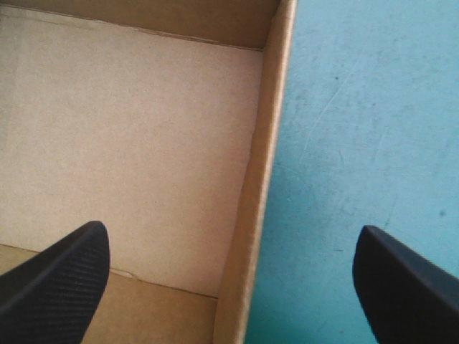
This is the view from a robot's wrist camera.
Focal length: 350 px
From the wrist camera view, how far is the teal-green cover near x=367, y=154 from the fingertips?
16.2 centimetres
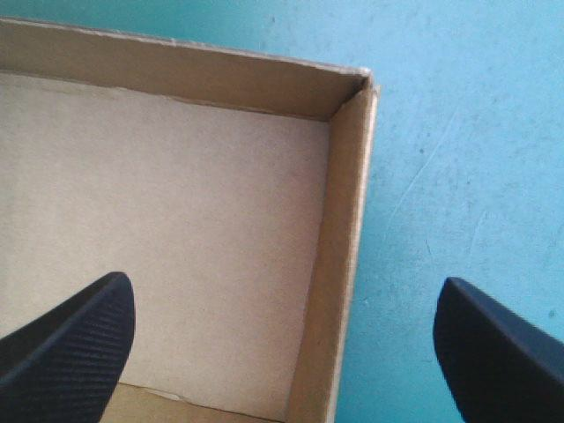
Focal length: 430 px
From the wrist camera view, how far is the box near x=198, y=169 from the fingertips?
15.2 centimetres
